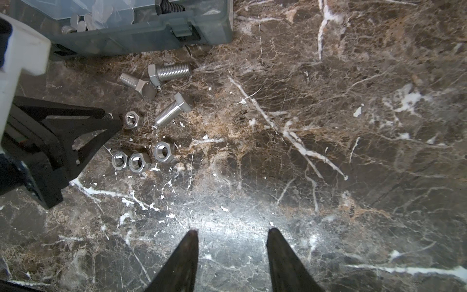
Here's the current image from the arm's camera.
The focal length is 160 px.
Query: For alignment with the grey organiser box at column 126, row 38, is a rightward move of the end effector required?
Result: No.
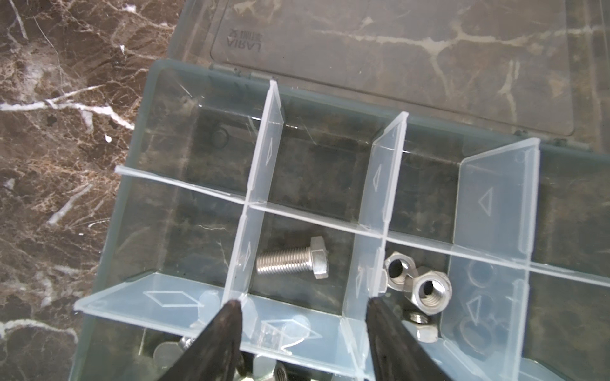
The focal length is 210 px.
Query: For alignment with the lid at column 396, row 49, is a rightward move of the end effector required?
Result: Yes.
